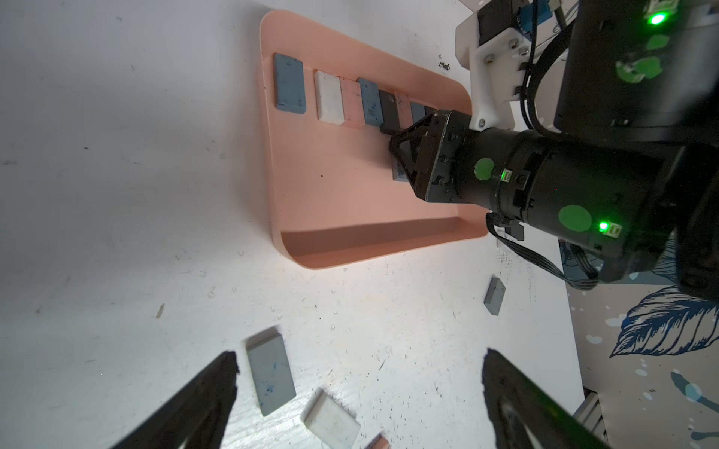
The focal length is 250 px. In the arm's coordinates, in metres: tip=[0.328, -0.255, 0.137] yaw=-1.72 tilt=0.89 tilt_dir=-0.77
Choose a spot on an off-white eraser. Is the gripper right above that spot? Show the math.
Off-white eraser: at (328, 91)
Going straight down, the gripper lands at: (264, 320)
Offset right in the picture ≈ 0.039 m
Offset up in the picture ≈ 0.193 m
Picture right, in the arm's axes = (cos(yaw), sin(yaw)) = (cos(-1.72), sin(-1.72)) = (-0.149, -0.989)
Picture up, in the arm's axes = (-sin(yaw), cos(yaw)) = (0.989, -0.149)
Move = offset right × picture right + offset up × picture up = 0.039 × (-0.149, -0.989) + 0.193 × (0.989, -0.149) = (0.185, -0.067) m
New position = tip + move = (0.328, -0.255) + (0.185, -0.067) = (0.513, -0.322) m
Length of the move = √(0.185² + (-0.067)²) = 0.197 m
Lined up (within 0.02 m)? 0.197 ≥ 0.02, so no
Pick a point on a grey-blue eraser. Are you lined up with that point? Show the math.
Grey-blue eraser: at (290, 100)
Going straight down, the gripper lands at: (264, 320)
Offset right in the picture ≈ 0.004 m
Offset up in the picture ≈ 0.168 m
Picture right, in the arm's axes = (cos(yaw), sin(yaw)) = (cos(-1.72), sin(-1.72)) = (-0.149, -0.989)
Picture up, in the arm's axes = (-sin(yaw), cos(yaw)) = (0.989, -0.149)
Move = offset right × picture right + offset up × picture up = 0.004 × (-0.149, -0.989) + 0.168 × (0.989, -0.149) = (0.166, -0.029) m
New position = tip + move = (0.328, -0.255) + (0.166, -0.029) = (0.494, -0.284) m
Length of the move = √(0.166² + (-0.029)²) = 0.169 m
Lined up (within 0.02 m)? 0.169 ≥ 0.02, so no
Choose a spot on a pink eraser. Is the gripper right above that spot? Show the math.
Pink eraser: at (350, 86)
Going straight down, the gripper lands at: (264, 320)
Offset right in the picture ≈ 0.064 m
Offset up in the picture ≈ 0.209 m
Picture right, in the arm's axes = (cos(yaw), sin(yaw)) = (cos(-1.72), sin(-1.72)) = (-0.149, -0.989)
Picture up, in the arm's axes = (-sin(yaw), cos(yaw)) = (0.989, -0.149)
Move = offset right × picture right + offset up × picture up = 0.064 × (-0.149, -0.989) + 0.209 × (0.989, -0.149) = (0.197, -0.094) m
New position = tip + move = (0.328, -0.255) + (0.197, -0.094) = (0.525, -0.349) m
Length of the move = √(0.197² + (-0.094)²) = 0.218 m
Lined up (within 0.02 m)? 0.218 ≥ 0.02, so no
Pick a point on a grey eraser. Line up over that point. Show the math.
Grey eraser: at (495, 292)
Going straight down, the gripper lands at: (264, 320)
Offset right in the picture ≈ 0.317 m
Offset up in the picture ≈ 0.011 m
Picture right, in the arm's axes = (cos(yaw), sin(yaw)) = (cos(-1.72), sin(-1.72)) = (-0.149, -0.989)
Picture up, in the arm's axes = (-sin(yaw), cos(yaw)) = (0.989, -0.149)
Move = offset right × picture right + offset up × picture up = 0.317 × (-0.149, -0.989) + 0.011 × (0.989, -0.149) = (-0.036, -0.315) m
New position = tip + move = (0.328, -0.255) + (-0.036, -0.315) = (0.292, -0.570) m
Length of the move = √((-0.036)² + (-0.315)²) = 0.317 m
Lined up already (within 0.02 m)? 0.317 ≥ 0.02, so no
